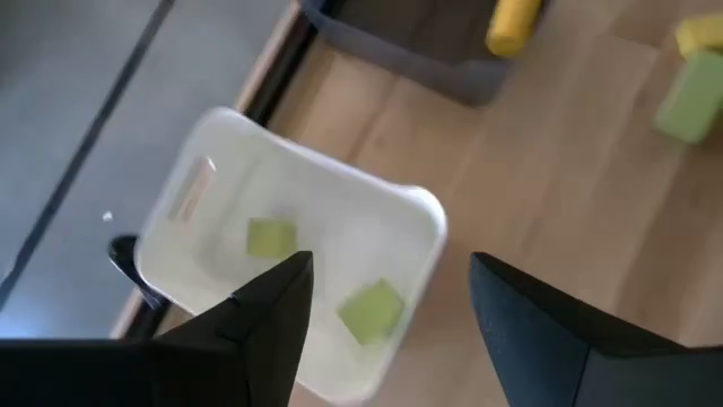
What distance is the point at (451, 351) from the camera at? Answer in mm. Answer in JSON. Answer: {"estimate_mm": 274}
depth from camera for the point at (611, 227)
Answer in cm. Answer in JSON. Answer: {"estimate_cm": 26.3}
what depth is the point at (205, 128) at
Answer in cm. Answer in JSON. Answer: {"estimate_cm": 27.5}
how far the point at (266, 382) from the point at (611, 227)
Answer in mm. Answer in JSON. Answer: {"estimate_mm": 280}
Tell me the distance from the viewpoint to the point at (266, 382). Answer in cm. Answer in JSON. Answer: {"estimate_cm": 6.6}
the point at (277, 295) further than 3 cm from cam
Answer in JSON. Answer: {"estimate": true}
